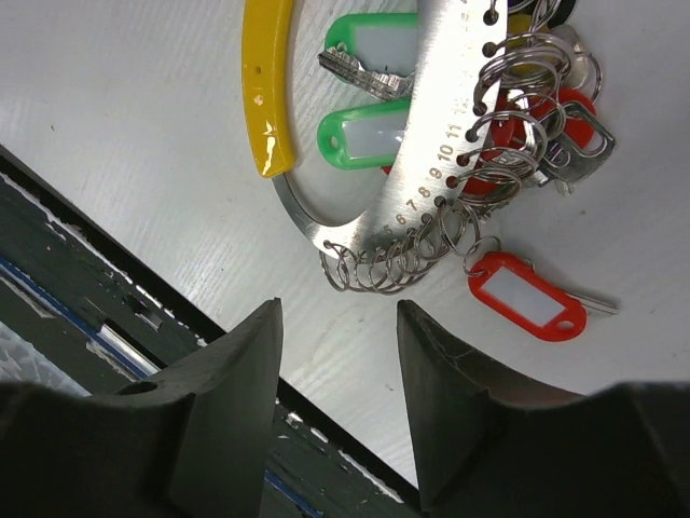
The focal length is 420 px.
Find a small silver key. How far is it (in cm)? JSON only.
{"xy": [386, 86], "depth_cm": 14.7}
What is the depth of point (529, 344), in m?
0.173
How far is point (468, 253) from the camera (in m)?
0.162
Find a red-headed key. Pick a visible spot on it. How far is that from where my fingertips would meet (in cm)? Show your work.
Where the fingertips would meet: at (339, 308), depth ≈ 14.9 cm
Red-headed key: at (509, 286), depth ≈ 16.1 cm
Ahead = object depth − fingertip depth = 16.1 − 14.9 = 1.2 cm
Right of the fingertips ≈ 6.5 cm
Down from the fingertips ≈ -0.7 cm
Straight-line distance = √(ahead² + right² + down²) = √(1.2² + 6.5² + (-0.7)²) = 6.6 cm
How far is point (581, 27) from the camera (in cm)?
12.3
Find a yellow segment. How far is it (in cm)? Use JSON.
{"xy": [266, 16], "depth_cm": 14.4}
